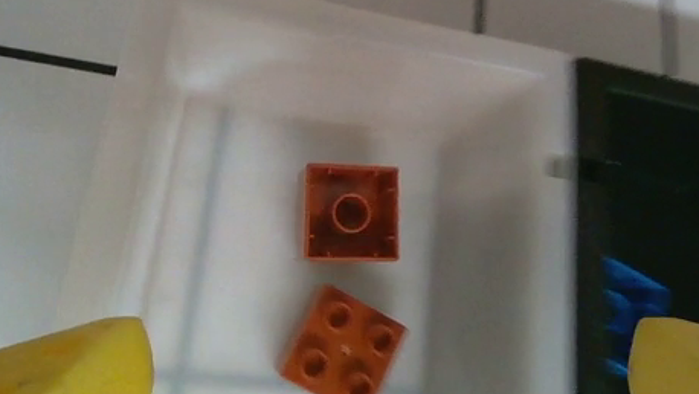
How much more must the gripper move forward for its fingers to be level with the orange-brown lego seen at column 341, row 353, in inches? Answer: Around 2.8 inches
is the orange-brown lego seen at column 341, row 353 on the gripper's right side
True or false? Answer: False
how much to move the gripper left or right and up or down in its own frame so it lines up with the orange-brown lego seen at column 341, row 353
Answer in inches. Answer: 0.6 inches left and 3.0 inches down
